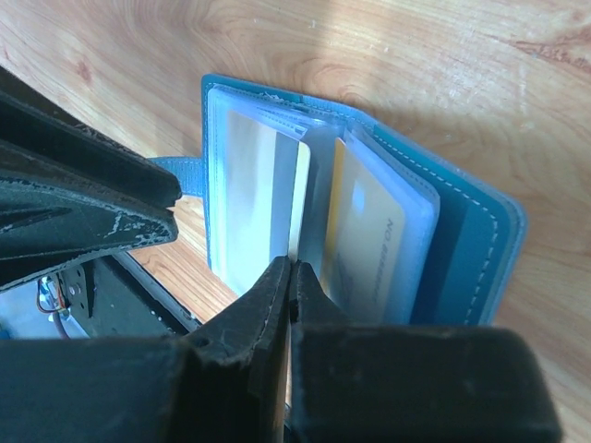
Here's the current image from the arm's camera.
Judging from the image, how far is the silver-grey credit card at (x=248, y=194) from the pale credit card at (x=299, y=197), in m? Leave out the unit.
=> 0.036
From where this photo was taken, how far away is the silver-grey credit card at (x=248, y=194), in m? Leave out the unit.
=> 0.161
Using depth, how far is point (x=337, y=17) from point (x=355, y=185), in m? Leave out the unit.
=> 0.060
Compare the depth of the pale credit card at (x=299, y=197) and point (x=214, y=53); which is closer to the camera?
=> pale credit card at (x=299, y=197)
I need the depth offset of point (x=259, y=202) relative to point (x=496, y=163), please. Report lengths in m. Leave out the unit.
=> 0.044
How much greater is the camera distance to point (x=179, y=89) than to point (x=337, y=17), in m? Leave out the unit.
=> 0.065
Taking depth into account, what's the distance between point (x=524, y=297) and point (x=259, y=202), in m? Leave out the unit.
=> 0.098
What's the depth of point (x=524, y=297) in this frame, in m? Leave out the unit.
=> 0.119
